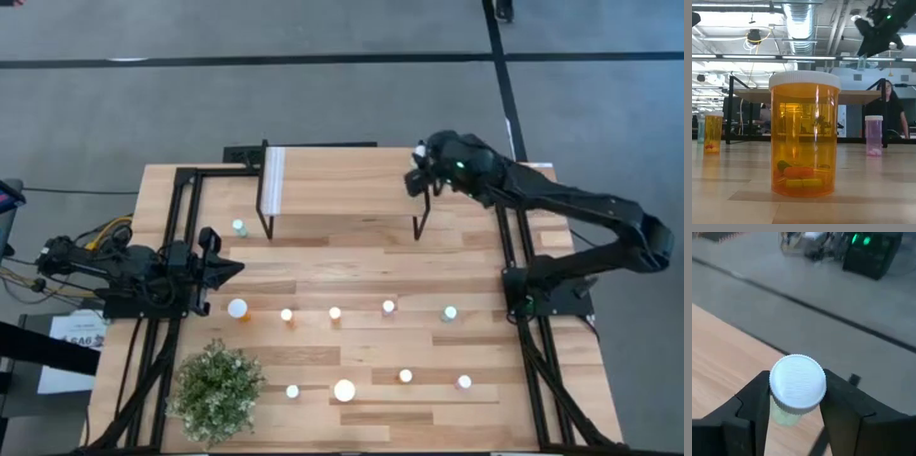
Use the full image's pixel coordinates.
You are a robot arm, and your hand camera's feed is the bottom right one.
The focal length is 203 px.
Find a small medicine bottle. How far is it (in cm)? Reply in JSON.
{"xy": [797, 386], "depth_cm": 8.8}
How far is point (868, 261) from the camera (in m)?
2.297
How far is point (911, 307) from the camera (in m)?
2.058
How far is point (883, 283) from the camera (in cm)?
235.8
